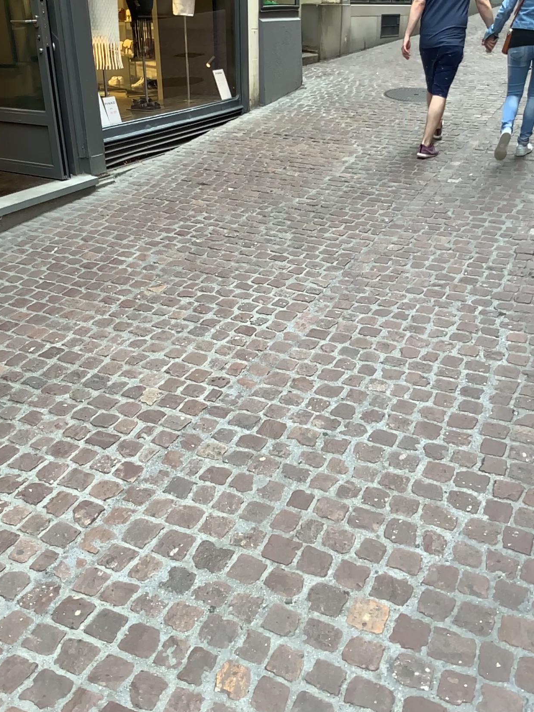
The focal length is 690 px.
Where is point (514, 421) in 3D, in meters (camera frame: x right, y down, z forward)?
(0.93, 0.25, 2.55)

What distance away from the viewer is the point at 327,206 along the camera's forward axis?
4756 mm

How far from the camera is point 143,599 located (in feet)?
6.30

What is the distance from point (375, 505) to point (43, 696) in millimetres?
1090

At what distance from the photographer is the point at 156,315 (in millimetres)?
3415

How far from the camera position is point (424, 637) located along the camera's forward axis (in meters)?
1.77

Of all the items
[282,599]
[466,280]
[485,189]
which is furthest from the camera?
[485,189]

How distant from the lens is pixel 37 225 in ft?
14.9

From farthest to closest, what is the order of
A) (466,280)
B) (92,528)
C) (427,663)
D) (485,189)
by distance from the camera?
(485,189), (466,280), (92,528), (427,663)

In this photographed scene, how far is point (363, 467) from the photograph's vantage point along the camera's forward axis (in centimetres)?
237

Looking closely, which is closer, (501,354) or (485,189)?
(501,354)

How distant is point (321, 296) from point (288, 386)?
2.83 ft

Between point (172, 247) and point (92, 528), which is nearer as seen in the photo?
point (92, 528)

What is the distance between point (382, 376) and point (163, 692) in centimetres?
158

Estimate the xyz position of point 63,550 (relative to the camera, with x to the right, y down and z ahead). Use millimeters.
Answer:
(-619, 592, 2097)

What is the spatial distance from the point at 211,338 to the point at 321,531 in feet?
4.35

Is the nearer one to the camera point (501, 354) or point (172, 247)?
point (501, 354)

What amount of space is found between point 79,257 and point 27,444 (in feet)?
5.86

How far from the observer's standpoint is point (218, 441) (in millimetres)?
2548

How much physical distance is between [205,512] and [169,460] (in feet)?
1.02

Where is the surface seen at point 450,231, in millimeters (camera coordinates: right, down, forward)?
(1148, -779, 4267)

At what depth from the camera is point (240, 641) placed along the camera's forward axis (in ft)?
5.85

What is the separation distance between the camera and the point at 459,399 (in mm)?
2693
